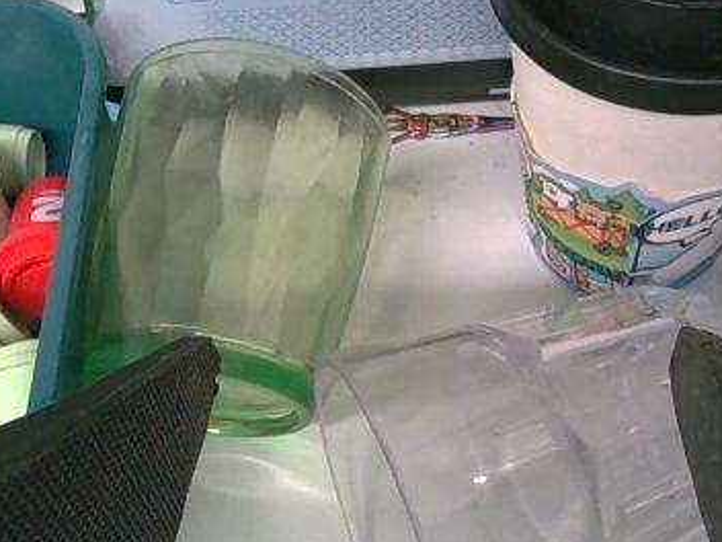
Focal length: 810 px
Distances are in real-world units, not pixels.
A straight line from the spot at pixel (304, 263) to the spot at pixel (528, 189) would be 2.9 in long.
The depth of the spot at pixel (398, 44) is 10.5 in.
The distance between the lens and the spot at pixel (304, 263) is 8.3 in.
